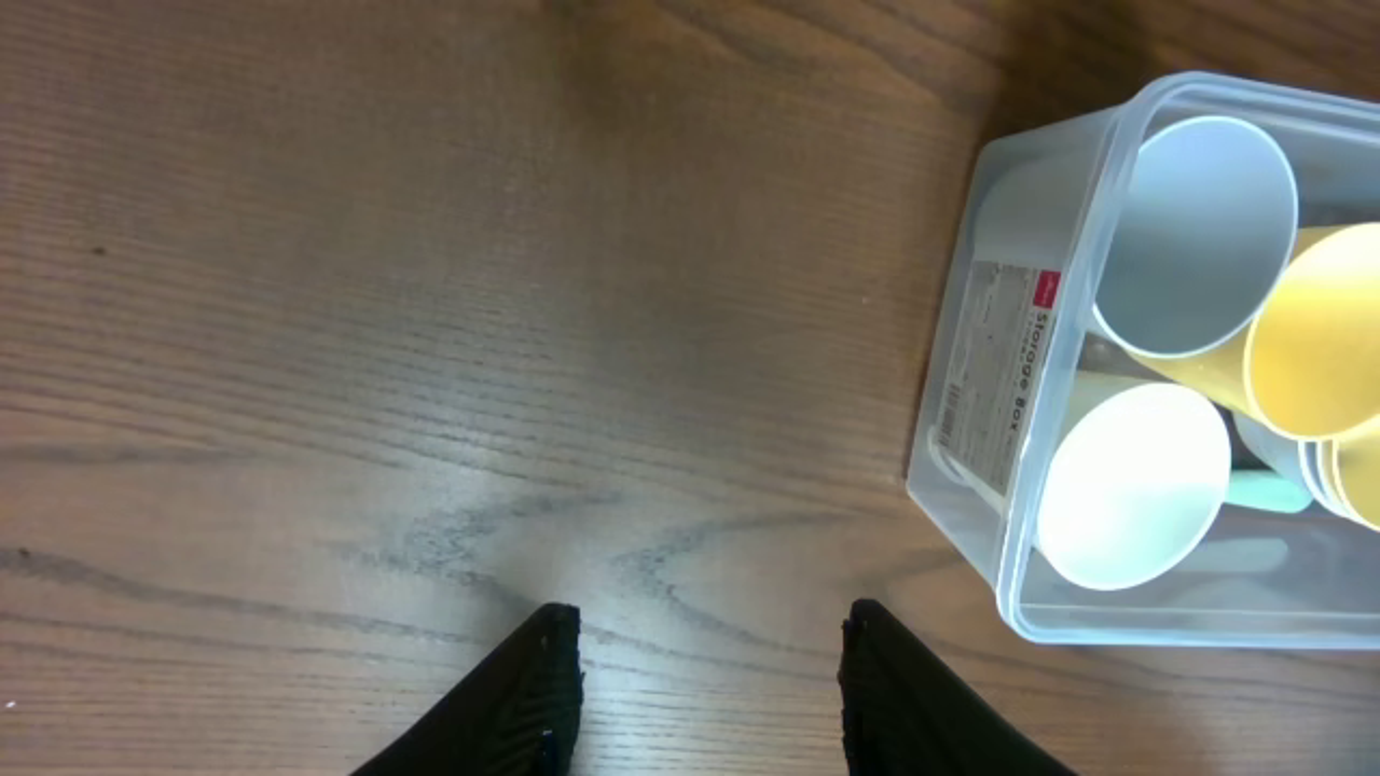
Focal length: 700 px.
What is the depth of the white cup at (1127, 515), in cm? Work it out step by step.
True span ≈ 7.5 cm
Edge pixels: (1106, 588), (1167, 384)
Apparent span = √((1167 - 1106)² + (588 - 384)²) = 213 px
Depth = focal length × true span / apparent span = 700 × 7.5 / 213 = 24.6 cm
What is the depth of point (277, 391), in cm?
26.4
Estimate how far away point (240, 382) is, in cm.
26.1
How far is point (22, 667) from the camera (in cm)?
27.2
